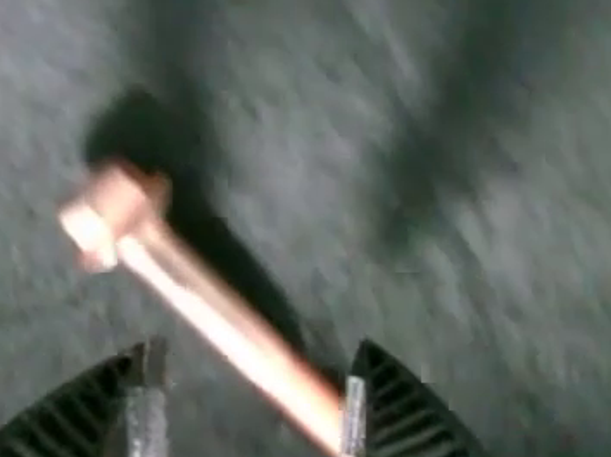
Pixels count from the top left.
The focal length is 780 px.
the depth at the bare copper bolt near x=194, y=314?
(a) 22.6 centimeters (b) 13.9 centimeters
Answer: b
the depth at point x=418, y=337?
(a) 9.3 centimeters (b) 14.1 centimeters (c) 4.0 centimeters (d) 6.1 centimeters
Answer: b
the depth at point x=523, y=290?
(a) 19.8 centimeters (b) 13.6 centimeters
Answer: b
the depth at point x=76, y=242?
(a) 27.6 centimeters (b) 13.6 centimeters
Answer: b
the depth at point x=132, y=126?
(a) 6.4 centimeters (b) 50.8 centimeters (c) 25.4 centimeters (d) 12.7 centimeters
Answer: d
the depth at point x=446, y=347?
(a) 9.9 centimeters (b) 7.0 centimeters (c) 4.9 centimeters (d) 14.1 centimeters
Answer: d
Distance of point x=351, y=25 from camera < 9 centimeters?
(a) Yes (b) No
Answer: b
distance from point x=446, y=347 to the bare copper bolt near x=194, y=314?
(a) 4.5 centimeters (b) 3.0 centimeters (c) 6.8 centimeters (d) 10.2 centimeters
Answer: a
